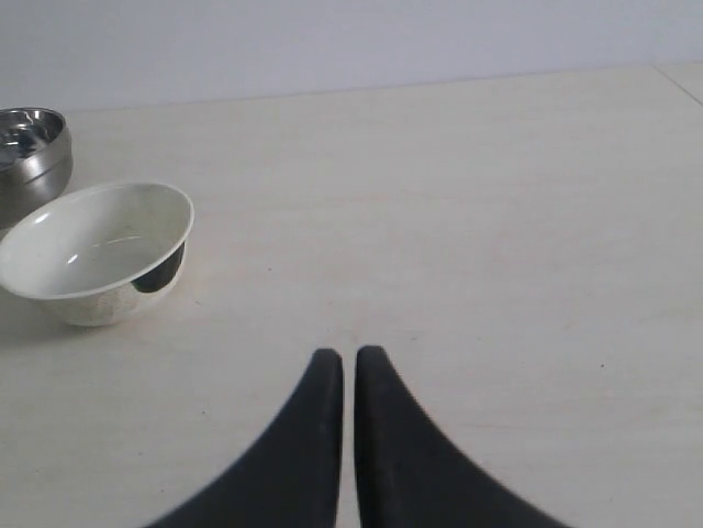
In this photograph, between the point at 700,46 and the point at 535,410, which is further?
the point at 700,46

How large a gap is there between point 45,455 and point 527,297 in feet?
0.995

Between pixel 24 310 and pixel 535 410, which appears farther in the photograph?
pixel 24 310

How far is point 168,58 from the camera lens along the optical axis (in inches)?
24.77

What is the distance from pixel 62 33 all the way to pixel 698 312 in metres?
0.658

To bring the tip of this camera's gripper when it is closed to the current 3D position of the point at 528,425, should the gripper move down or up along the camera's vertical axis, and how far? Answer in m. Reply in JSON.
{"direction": "down", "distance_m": 0.066}

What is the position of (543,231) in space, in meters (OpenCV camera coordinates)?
(0.150, -0.008, 0.422)

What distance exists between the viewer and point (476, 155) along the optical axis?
52.3 cm

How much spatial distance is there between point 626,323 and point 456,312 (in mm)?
105

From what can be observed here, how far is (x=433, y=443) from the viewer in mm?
78

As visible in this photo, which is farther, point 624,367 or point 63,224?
point 63,224

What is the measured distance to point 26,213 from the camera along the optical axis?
463 millimetres

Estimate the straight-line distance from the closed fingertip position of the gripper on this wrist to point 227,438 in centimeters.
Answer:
20.2

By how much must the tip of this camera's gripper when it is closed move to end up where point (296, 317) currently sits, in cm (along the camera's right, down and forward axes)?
(-3.6, 1.9, 24.5)

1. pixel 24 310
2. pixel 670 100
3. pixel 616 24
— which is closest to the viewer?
pixel 24 310

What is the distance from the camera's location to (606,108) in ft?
1.920

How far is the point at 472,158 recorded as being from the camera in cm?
51.8

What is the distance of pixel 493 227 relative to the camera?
1.416ft

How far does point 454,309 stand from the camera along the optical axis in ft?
1.188

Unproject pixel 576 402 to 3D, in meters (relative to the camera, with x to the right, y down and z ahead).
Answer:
(0.125, 0.088, 0.301)

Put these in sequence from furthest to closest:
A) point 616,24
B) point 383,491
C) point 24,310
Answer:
point 616,24
point 24,310
point 383,491

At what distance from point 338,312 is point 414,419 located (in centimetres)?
28.2

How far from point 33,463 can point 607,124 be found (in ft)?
1.833

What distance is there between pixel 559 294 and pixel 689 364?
0.083m

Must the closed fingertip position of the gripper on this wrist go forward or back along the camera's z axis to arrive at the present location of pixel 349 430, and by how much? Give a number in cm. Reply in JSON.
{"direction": "back", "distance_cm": 1.9}

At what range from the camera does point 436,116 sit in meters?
0.599

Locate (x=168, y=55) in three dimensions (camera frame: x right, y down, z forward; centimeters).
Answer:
(-20.9, -21.5, 62.7)
